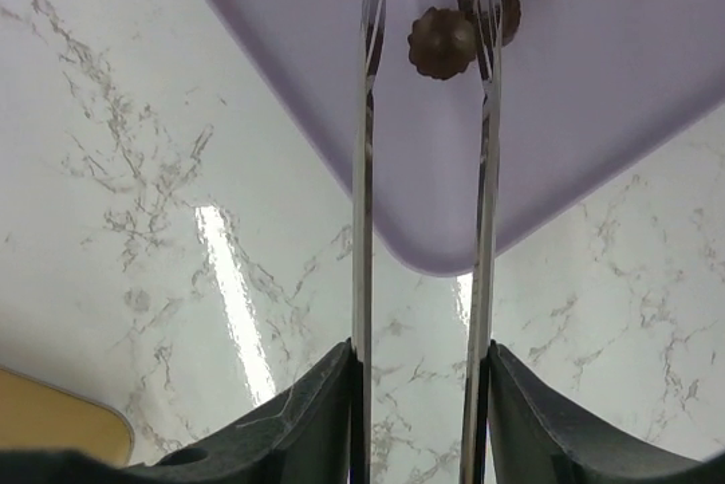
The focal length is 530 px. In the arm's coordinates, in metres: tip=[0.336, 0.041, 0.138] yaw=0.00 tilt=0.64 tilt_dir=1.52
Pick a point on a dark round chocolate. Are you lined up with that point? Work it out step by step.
Dark round chocolate: pixel (440, 43)
Spot straight below the gripper: (412, 269)
Gap right in the picture ≈ 0.014 m
Gap up in the picture ≈ 0.103 m
Picture right, in the arm's axes = (cos(yaw), sin(yaw)) = (cos(0.00), sin(0.00)) = (1.000, 0.000)
Picture up, in the arm's axes = (-sin(yaw), cos(yaw)) = (0.000, 1.000)
Move = gap right * picture right + gap up * picture up = 0.014 * (1.000, 0.000) + 0.103 * (0.000, 1.000) = (0.014, 0.103) m
New position = tip + move = (0.336, 0.041) + (0.014, 0.103) = (0.350, 0.144) m
Length of the move = sqrt(0.014^2 + 0.103^2) = 0.104 m
Lined up (within 0.02 m)? 0.104 >= 0.02, so no
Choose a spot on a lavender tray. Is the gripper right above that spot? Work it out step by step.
Lavender tray: pixel (631, 79)
Spot straight below the gripper: (412, 269)
Gap right in the picture ≈ 0.106 m
Gap up in the picture ≈ 0.091 m
Picture right, in the arm's axes = (cos(yaw), sin(yaw)) = (cos(0.00), sin(0.00)) = (1.000, 0.000)
Picture up, in the arm's axes = (-sin(yaw), cos(yaw)) = (0.000, 1.000)
Move = gap right * picture right + gap up * picture up = 0.106 * (1.000, 0.000) + 0.091 * (0.000, 1.000) = (0.106, 0.091) m
New position = tip + move = (0.336, 0.041) + (0.106, 0.091) = (0.442, 0.132) m
Length of the move = sqrt(0.106^2 + 0.091^2) = 0.140 m
Lined up (within 0.02 m)? 0.140 >= 0.02, so no
